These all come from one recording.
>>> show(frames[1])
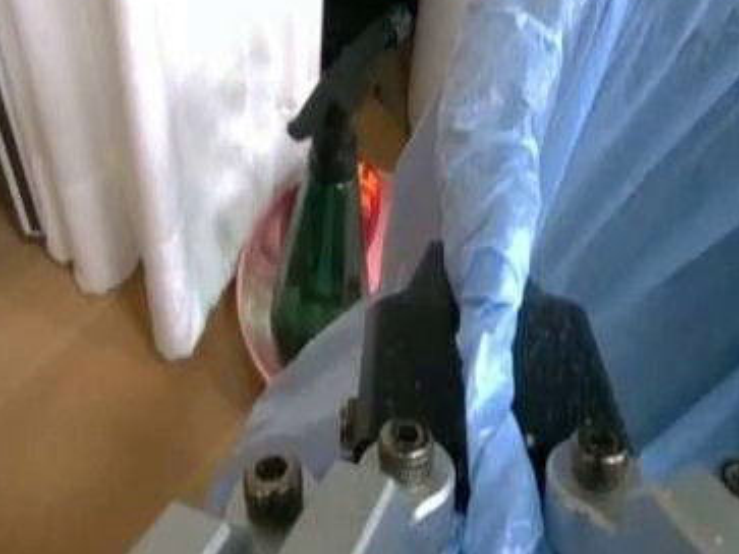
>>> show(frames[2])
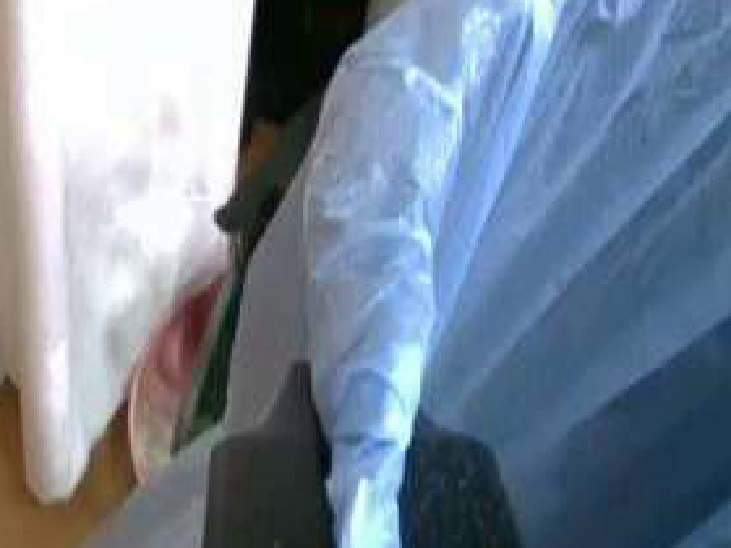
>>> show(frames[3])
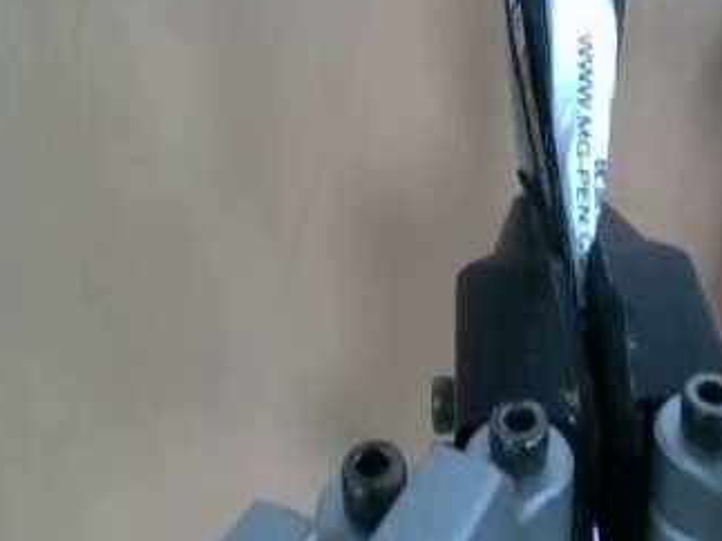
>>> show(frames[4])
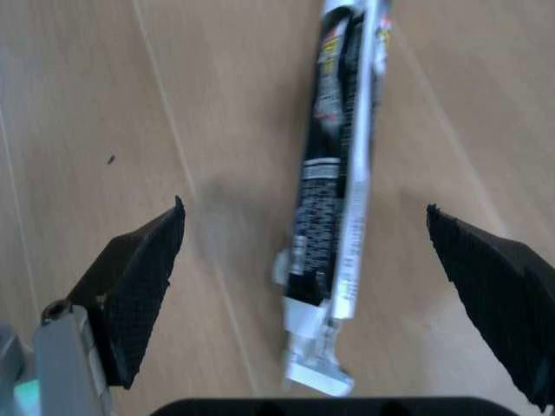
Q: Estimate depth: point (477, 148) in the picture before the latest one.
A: 271 mm.
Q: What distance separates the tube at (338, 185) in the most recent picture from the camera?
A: 138 mm.
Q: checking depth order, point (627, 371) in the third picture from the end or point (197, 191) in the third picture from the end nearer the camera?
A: Point (627, 371) in the third picture from the end.
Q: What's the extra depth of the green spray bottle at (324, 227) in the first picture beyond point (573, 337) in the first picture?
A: 350 mm.
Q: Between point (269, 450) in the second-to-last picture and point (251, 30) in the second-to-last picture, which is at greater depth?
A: Point (251, 30) in the second-to-last picture.
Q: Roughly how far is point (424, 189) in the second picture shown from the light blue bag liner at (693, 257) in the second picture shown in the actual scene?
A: 111 mm.
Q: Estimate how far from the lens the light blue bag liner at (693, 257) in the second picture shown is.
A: 206 mm.
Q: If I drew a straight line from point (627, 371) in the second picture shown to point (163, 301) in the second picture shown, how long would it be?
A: 408 mm.
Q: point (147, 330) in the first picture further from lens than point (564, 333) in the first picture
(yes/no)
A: Yes.
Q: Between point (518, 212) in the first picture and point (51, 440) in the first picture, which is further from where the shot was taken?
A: Point (51, 440) in the first picture.
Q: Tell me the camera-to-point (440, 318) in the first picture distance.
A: 114 mm.
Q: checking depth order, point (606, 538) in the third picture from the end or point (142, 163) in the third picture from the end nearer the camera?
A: Point (606, 538) in the third picture from the end.
